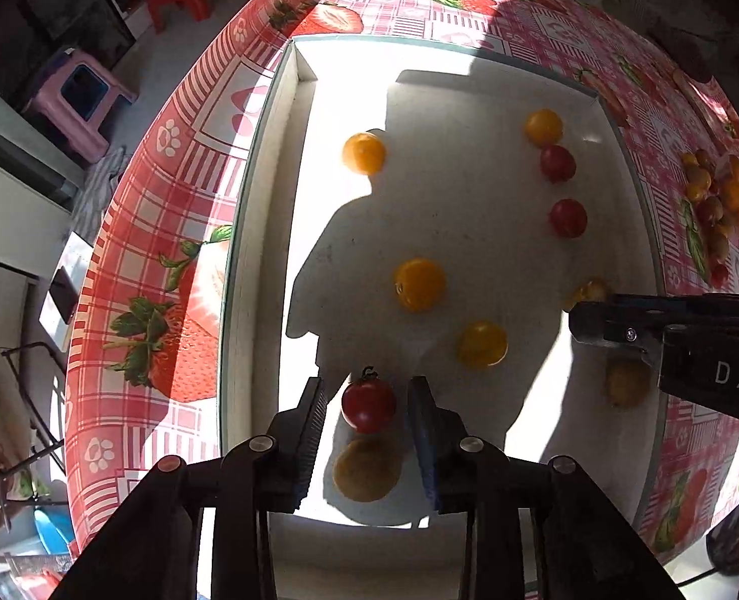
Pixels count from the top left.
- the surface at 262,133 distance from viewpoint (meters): 0.121
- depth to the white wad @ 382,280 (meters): not in view
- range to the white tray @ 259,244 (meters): 0.134
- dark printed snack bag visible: no
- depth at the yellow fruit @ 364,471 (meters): 0.103
